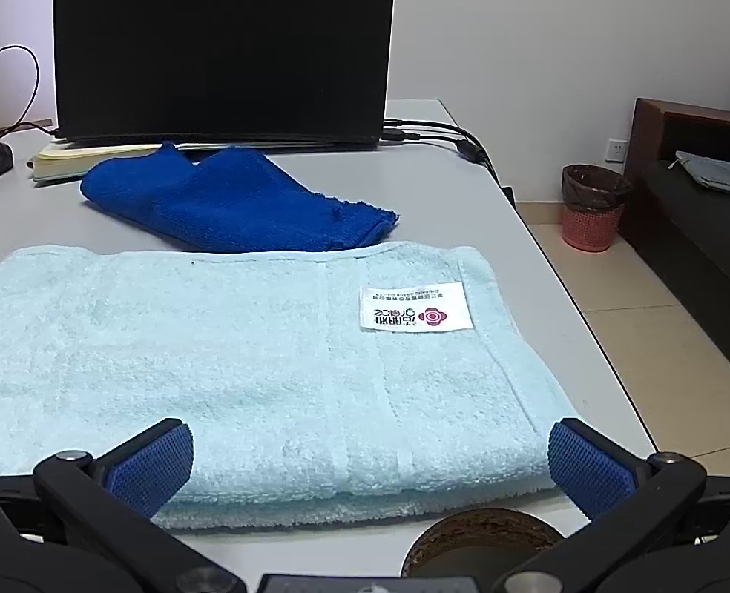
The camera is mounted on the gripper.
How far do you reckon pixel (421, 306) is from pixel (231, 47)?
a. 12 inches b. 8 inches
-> a
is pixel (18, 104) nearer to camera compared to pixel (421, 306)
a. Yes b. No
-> b
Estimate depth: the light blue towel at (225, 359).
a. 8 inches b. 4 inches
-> a
